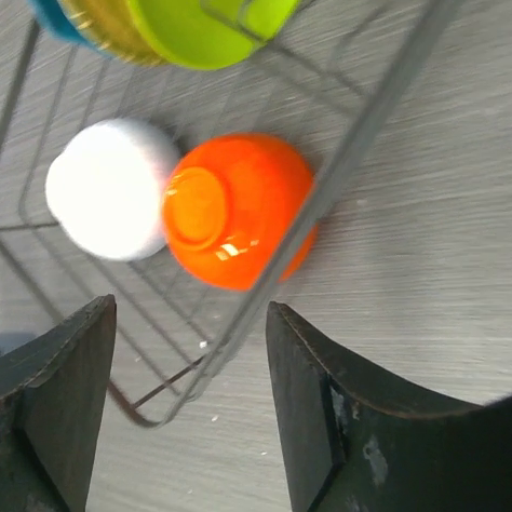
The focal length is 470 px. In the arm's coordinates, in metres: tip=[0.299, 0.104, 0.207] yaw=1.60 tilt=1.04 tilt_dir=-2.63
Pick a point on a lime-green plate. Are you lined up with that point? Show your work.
Lime-green plate: at (189, 37)
Going straight down, the gripper lands at: (376, 277)
Offset right in the picture ≈ -0.086 m
Offset up in the picture ≈ 0.148 m
Picture right, in the arm's axes = (cos(yaw), sin(yaw)) = (cos(1.60), sin(1.60)) = (-0.029, 1.000)
Picture up, in the arm's axes = (-sin(yaw), cos(yaw)) = (-1.000, -0.029)
Move = offset right × picture right + offset up × picture up = -0.086 × (-0.029, 1.000) + 0.148 × (-1.000, -0.029) = (-0.146, -0.090) m
New position = tip + move = (0.299, 0.104) + (-0.146, -0.090) = (0.153, 0.014) m
Length of the move = √((-0.146)² + (-0.090)²) = 0.172 m
Lined up (within 0.02 m)? 0.172 ≥ 0.02, so no
